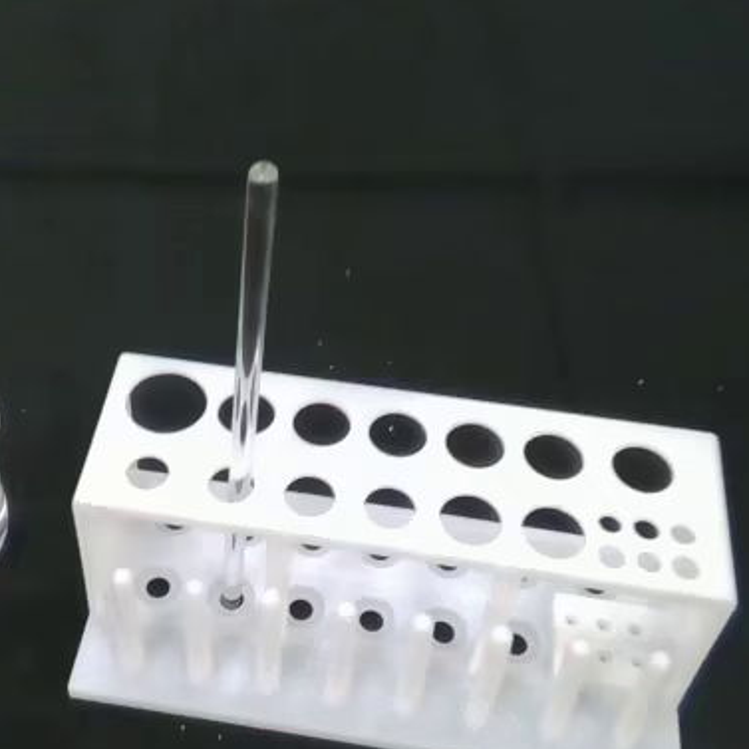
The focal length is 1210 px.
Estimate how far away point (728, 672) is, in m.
0.481
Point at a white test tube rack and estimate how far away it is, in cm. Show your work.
Location: (501, 589)
Endpoints: (78, 526), (728, 615)
Size in pixels = √((728 - 78)² + (615 - 526)²) = 656 px
Physical size ≈ 22.4 cm
Distance from the camera = focal length · physical size / size in pixels = 1210 · 22.4 / 656 = 41.3 cm
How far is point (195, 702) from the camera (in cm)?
46.1
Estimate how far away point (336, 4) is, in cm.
79.2
